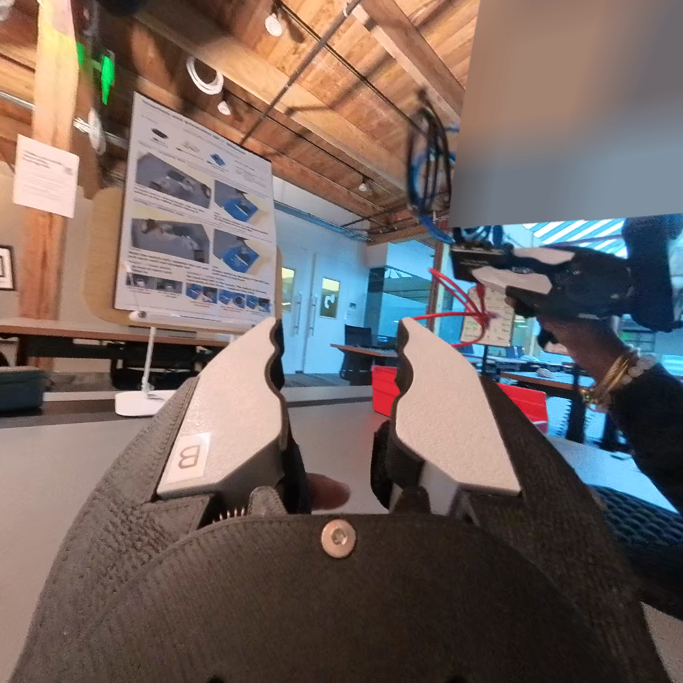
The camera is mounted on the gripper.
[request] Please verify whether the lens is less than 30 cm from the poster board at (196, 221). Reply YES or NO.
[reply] NO
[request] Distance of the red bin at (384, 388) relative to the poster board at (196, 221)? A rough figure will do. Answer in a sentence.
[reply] Going straight from the poster board at (196, 221) to the red bin at (384, 388) covers 51 cm.
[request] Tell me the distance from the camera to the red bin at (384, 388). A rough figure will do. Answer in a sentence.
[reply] The estimated depth of the red bin at (384, 388) from the camera is 63 cm.
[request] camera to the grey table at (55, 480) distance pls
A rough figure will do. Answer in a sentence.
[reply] The z-distance from the camera to the grey table at (55, 480) is 26 cm.
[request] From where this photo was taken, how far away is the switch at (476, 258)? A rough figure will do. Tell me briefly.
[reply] The switch at (476, 258) sits 36 cm from the camera.
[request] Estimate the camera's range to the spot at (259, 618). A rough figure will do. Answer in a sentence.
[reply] The camera is separated from the spot at (259, 618) by 4 cm.
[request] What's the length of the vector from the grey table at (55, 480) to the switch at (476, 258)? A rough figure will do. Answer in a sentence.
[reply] The straight-line distance between the grey table at (55, 480) and the switch at (476, 258) is 50 cm.
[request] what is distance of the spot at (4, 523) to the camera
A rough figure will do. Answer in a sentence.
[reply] From the lens, the spot at (4, 523) is about 21 cm away.
